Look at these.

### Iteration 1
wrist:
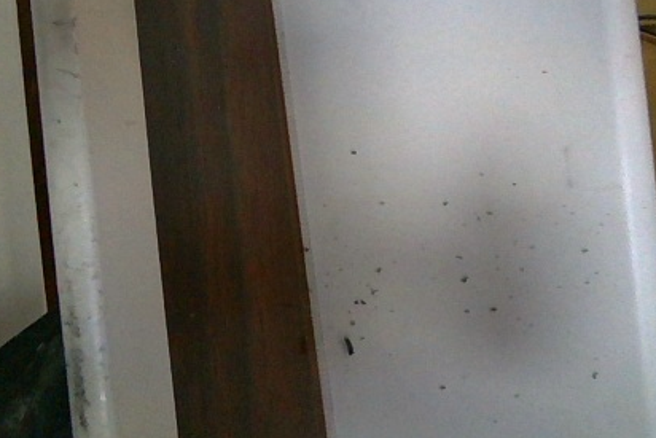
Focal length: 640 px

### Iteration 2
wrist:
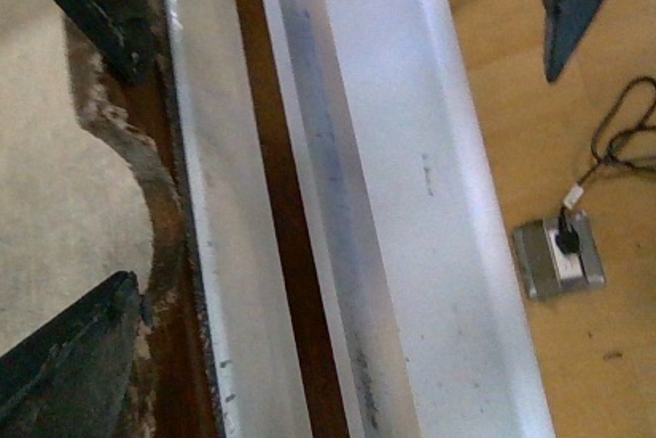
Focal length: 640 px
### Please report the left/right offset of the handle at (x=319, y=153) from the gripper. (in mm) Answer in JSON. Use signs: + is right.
{"right_mm": -14}

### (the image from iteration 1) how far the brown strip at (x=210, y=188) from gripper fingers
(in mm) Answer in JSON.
{"value_mm": 102}

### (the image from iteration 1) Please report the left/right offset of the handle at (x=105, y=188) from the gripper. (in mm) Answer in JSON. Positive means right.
{"right_mm": -41}

